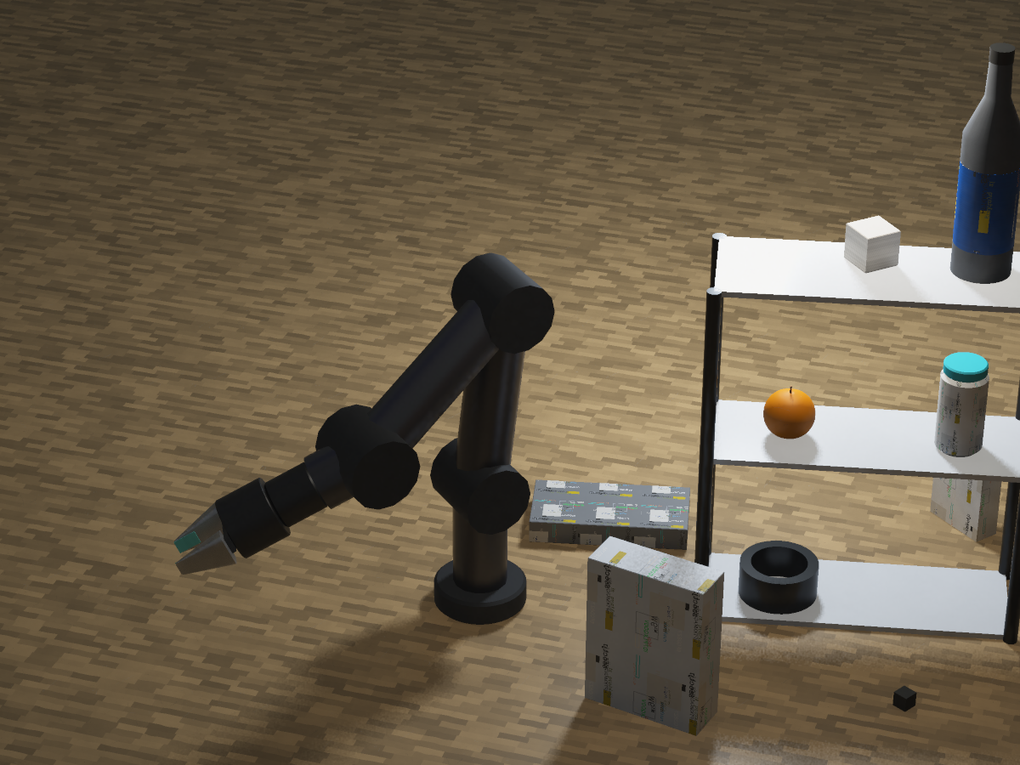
**Question:** Which one is more distant from the lens: the bottle at (988,179) or point (268,345)? Reply in plain English.
**Answer:** Point (268,345) is farther.

**Question:** Which one is more distant from the lens: point (956,126) or point (483,586)? Reply in plain English.
**Answer:** Point (956,126) is farther.

**Question:** Which one is more distant from the lens: point (420,483) or the box at (653,635)? Reply in plain English.
**Answer:** Point (420,483) is farther.

**Question:** Which one is more distant from the lens: point (33,368) or the jar at (961,405)? Reply in plain English.
**Answer:** Point (33,368) is farther.

**Question:** Judging from the image, how far is point (420,483) from the box at (653,635)? Reply in plain English.
**Answer:** roughly 0.65 meters

**Question:** How far does point (1017,612) lie from the point of view of this shot? Reply in plain English.
**Answer:** 3.60 meters or so.

**Question:** How far is point (682,706) from where the picture was taken? Reply in plain English.
**Answer:** About 3.44 meters from the camera.

